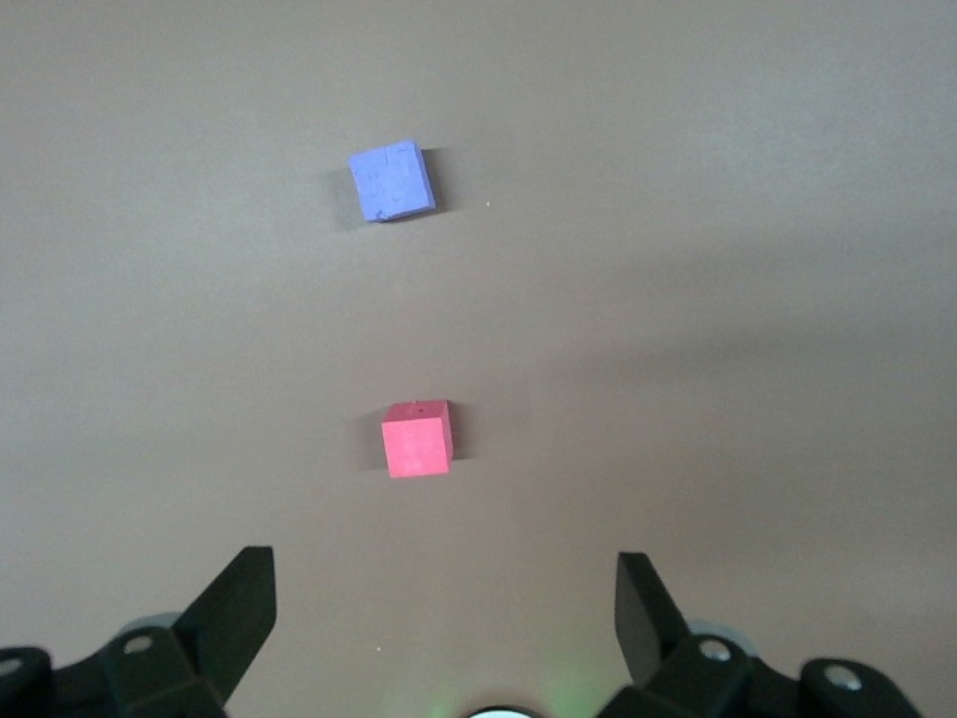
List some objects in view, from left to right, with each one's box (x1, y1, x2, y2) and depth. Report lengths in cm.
- blue cube: [348, 141, 435, 221]; 51.7 cm
- pink cube: [381, 399, 453, 479]; 57.1 cm

